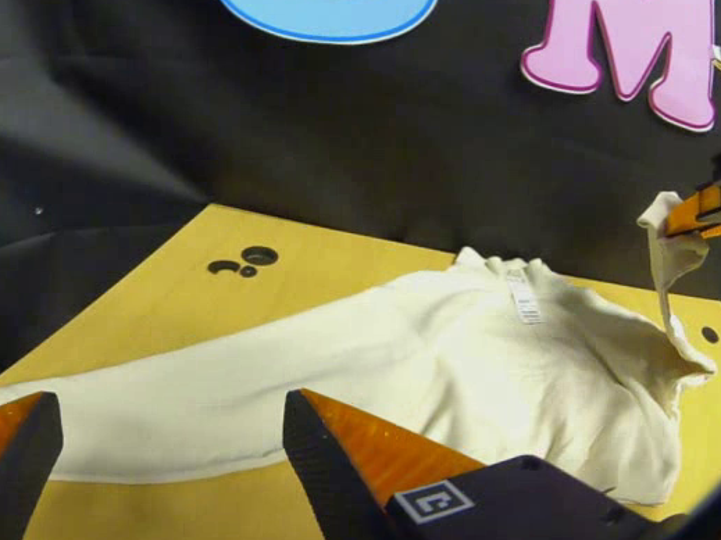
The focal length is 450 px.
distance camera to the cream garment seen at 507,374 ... 50 centimetres
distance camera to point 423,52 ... 49 centimetres
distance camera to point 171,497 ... 29 centimetres
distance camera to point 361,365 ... 48 centimetres
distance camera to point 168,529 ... 27 centimetres
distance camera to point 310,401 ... 15 centimetres
